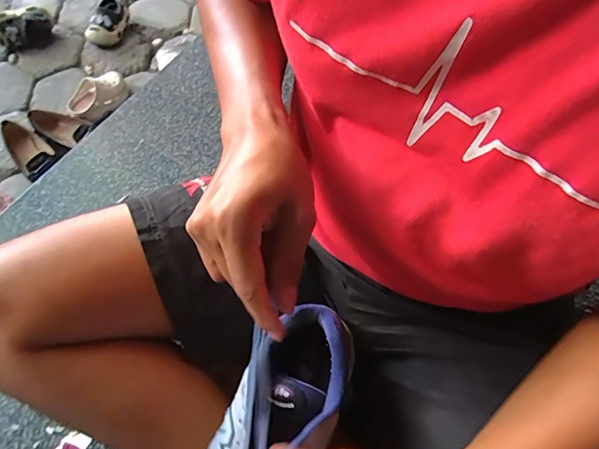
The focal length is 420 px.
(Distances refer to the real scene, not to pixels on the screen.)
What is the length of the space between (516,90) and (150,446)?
419mm

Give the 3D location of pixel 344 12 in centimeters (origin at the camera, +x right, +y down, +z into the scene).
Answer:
(2.4, -11.6, 24.6)

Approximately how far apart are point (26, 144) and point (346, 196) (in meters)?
1.010

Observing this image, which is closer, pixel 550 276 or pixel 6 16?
pixel 550 276

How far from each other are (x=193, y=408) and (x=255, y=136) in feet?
0.932

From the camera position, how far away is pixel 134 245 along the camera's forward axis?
0.415 metres

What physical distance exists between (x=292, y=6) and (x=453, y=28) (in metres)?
0.105

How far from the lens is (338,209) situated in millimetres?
349

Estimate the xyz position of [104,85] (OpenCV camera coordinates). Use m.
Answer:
(-0.502, -0.352, 1.106)

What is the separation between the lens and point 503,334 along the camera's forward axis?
1.249 ft

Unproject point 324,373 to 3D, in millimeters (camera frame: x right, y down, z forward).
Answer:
(26, 157, 429)

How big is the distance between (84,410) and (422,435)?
311mm

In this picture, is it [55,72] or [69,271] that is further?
[55,72]

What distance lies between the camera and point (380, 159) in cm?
31.1

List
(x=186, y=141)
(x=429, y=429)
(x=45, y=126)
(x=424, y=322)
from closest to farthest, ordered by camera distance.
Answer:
(x=429, y=429) → (x=424, y=322) → (x=186, y=141) → (x=45, y=126)

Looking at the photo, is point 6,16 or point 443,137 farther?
point 6,16

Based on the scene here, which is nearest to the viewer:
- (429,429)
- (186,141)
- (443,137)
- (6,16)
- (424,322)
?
(443,137)

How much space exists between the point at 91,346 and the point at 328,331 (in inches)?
8.76

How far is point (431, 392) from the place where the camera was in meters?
0.387

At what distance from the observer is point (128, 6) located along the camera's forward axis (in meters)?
1.299

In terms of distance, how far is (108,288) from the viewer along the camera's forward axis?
0.394m

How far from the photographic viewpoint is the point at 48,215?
821mm

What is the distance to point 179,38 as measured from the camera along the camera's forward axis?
126.3cm
